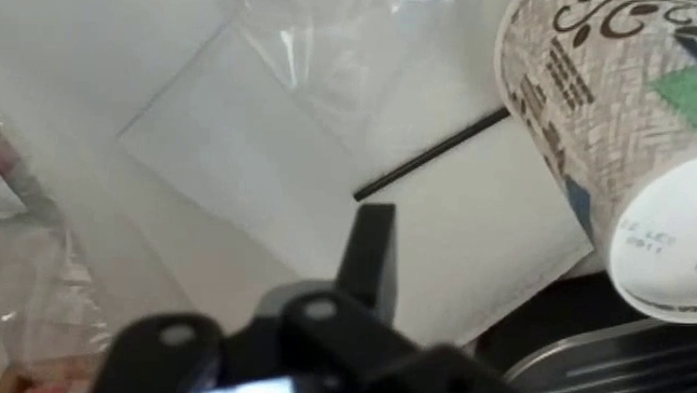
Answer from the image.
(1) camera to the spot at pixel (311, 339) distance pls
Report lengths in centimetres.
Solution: About 11.2 centimetres from the camera.
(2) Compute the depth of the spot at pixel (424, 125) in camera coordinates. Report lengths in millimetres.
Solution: Looks like 318 millimetres.
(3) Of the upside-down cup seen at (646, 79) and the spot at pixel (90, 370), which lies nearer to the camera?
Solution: the upside-down cup seen at (646, 79)
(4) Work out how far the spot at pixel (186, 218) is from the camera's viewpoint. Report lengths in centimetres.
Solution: It's roughly 35.4 centimetres from the lens.
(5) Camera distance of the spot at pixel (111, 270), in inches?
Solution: The camera is 14.7 inches from the spot at pixel (111, 270).
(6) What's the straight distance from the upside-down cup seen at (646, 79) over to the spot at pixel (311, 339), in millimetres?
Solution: That's roughly 147 millimetres.
